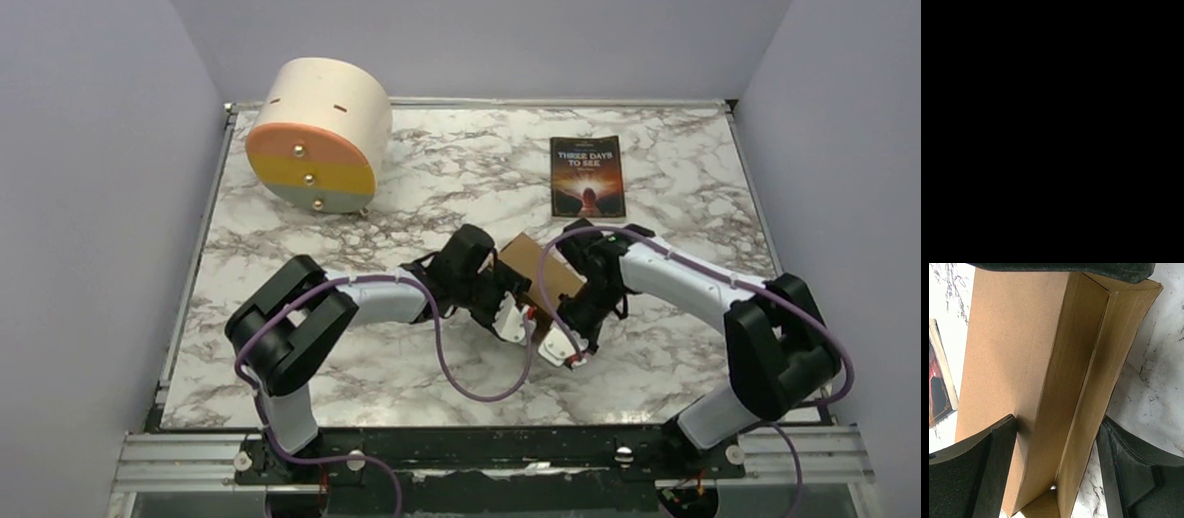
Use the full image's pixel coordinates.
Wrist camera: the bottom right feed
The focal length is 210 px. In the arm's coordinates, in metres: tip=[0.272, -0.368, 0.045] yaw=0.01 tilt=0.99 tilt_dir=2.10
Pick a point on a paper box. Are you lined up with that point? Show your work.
Paper box: pixel (1017, 342)
Going straight down, the gripper lands at: (1056, 419)
Error right in the picture ≈ -0.014 m
Error up in the picture ≈ 0.052 m
Picture right, in the arm's axes = (cos(yaw), sin(yaw)) = (cos(0.01), sin(0.01)) = (1.000, 0.010)
Picture up, in the arm's axes = (-sin(yaw), cos(yaw)) = (-0.010, 1.000)
Move = error right · picture right + error up · picture up = -0.014 · (1.000, 0.010) + 0.052 · (-0.010, 1.000) = (-0.015, 0.052) m
Target = tip + move = (0.272, -0.368) + (-0.015, 0.052) = (0.257, -0.316) m
Length of the move = √((-0.015)² + 0.052²) = 0.054 m
Lined up (within 0.02 m)? 0.054 ≥ 0.02, so no
